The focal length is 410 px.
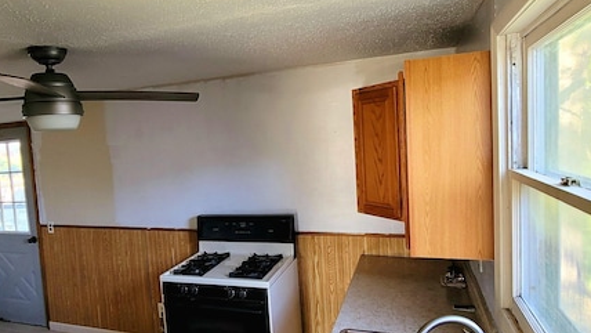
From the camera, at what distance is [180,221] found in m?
3.49

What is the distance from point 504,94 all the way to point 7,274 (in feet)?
15.8

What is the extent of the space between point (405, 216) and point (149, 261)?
2592mm

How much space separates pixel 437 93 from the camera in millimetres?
1671

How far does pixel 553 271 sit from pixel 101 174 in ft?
11.5

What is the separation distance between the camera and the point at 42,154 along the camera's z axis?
150 inches

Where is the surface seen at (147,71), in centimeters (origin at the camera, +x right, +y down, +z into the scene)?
(-100, -64, 268)

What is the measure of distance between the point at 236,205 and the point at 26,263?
2.52 m

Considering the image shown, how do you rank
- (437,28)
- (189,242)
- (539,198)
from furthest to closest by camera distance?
(189,242)
(437,28)
(539,198)

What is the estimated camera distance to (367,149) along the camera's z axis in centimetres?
226

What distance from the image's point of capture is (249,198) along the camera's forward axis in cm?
331

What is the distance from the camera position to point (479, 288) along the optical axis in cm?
218

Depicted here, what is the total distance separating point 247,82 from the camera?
127 inches

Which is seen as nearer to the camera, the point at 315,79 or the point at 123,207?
the point at 315,79

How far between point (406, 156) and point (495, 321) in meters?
0.77

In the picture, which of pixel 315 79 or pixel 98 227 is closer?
pixel 315 79

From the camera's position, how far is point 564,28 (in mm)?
1148

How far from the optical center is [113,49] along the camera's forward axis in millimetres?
1978

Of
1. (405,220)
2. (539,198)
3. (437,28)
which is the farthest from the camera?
(437,28)

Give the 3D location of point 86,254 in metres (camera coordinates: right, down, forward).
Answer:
(-2.02, 0.85, 3.77)

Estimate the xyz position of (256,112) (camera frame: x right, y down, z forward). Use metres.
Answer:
(-0.32, -0.42, 3.23)

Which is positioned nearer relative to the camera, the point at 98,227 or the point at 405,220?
the point at 405,220

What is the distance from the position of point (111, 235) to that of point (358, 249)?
2251 millimetres
